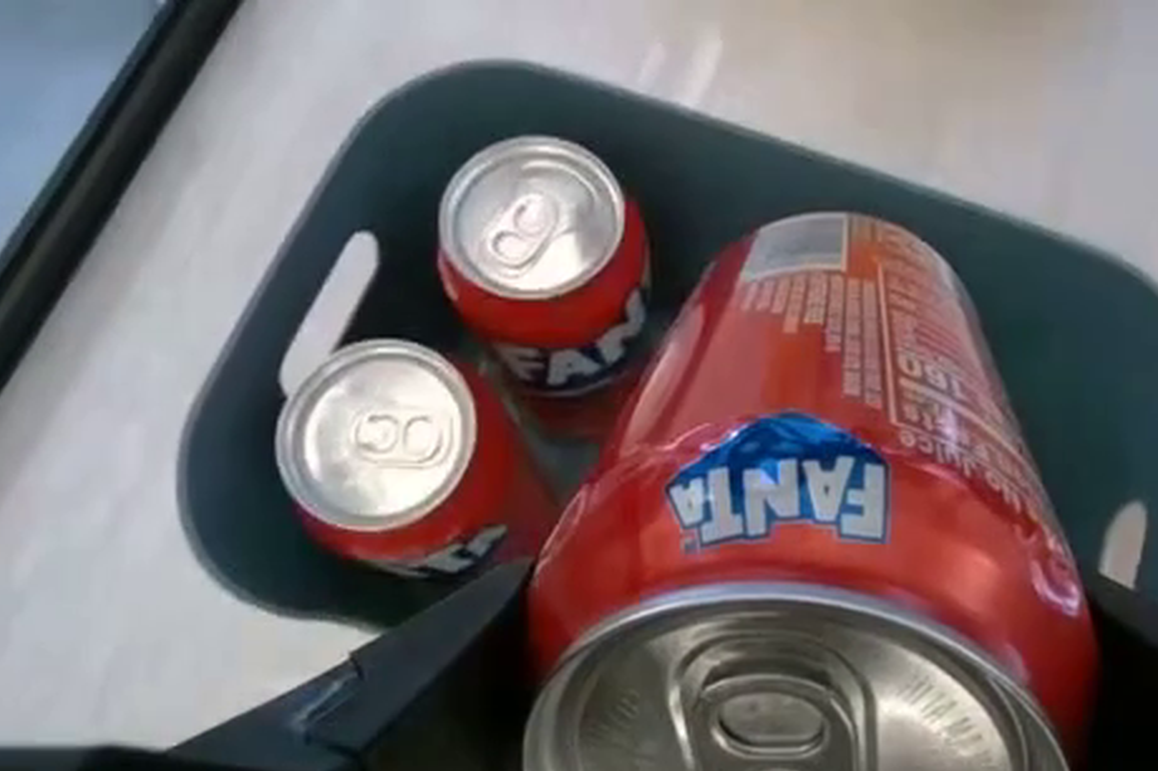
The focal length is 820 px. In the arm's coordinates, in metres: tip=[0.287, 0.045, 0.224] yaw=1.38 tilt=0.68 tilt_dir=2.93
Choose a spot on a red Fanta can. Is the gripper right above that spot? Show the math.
Red Fanta can: pixel (831, 479)
Going straight down, the gripper lands at: (762, 603)
Error right in the image: about 0.004 m
Error up in the image: about 0.007 m
Image right, in the arm's axes = (cos(yaw), sin(yaw)) = (cos(1.38), sin(1.38)) = (0.190, 0.982)
Image up, in the arm's axes = (-sin(yaw), cos(yaw)) = (-0.982, 0.190)
Move = error right * image right + error up * image up = 0.004 * (0.190, 0.982) + 0.007 * (-0.982, 0.190) = (-0.006, 0.005) m
New position = tip + move = (0.287, 0.045) + (-0.006, 0.005) = (0.281, 0.050) m
Length of the move = sqrt((-0.006)^2 + 0.005^2) = 0.008 m
Lined up (within 0.02 m)? 0.008 < 0.02, so yes
